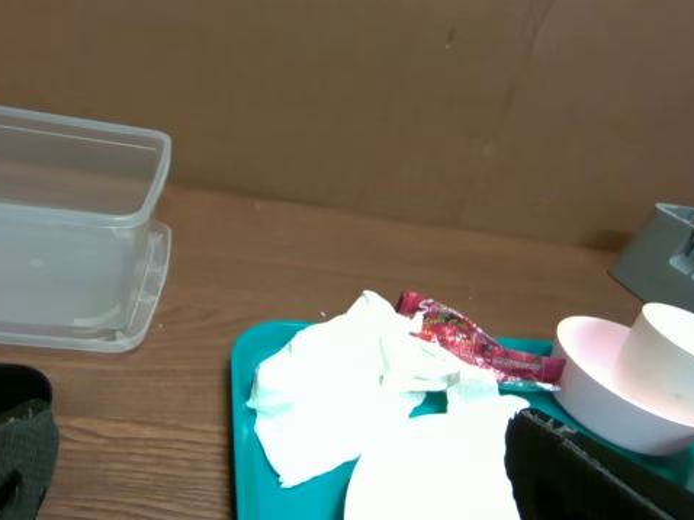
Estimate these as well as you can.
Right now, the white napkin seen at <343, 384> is 23.6 cm from the gripper tips.
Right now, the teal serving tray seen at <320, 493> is 20.0 cm from the gripper tips.
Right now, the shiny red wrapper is 30.9 cm from the gripper tips.
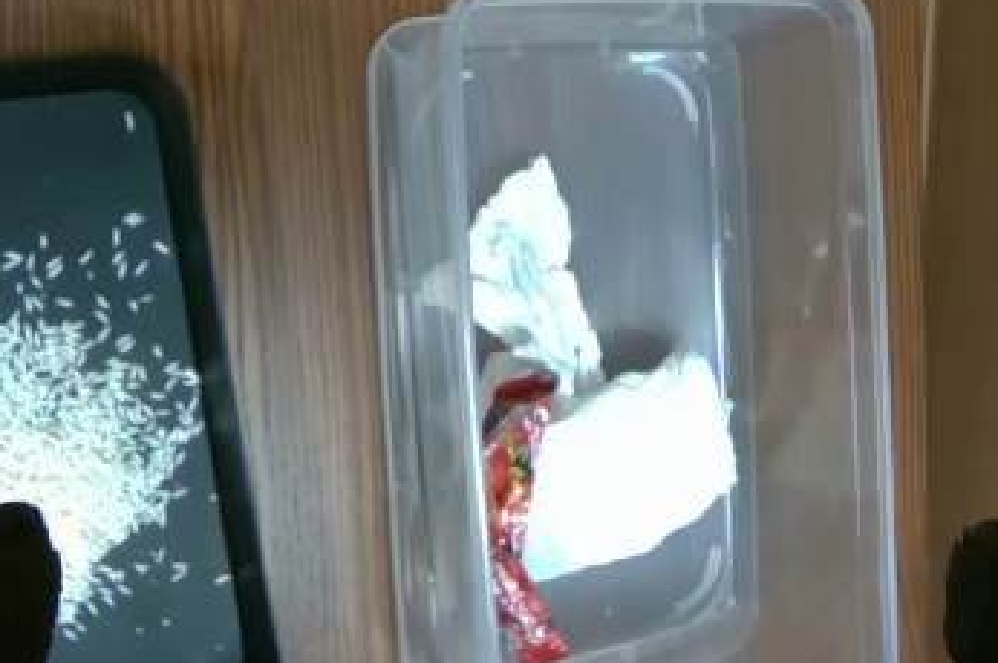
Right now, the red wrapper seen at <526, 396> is 28.6 cm from the gripper tips.
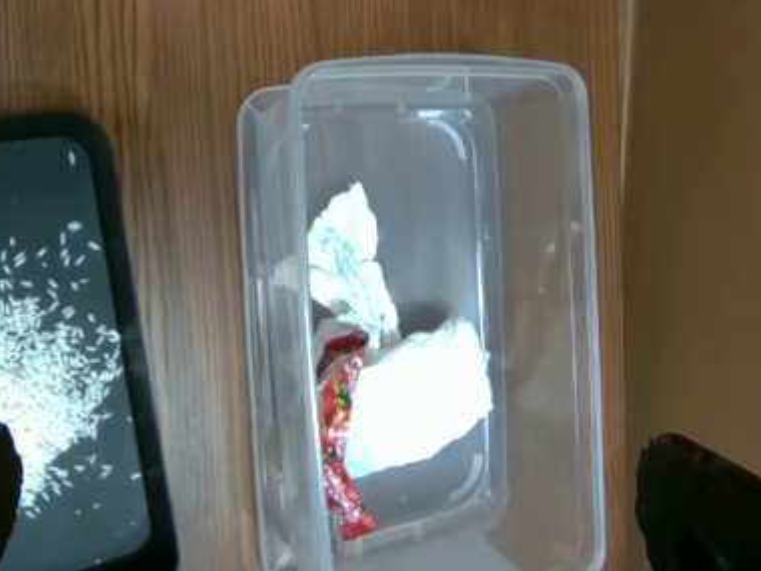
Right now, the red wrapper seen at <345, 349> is 28.5 cm from the gripper tips.
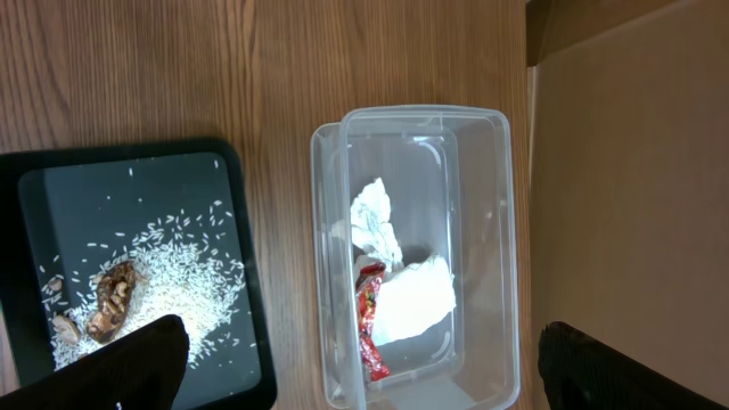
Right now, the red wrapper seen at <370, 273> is 28.4 cm from the gripper tips.
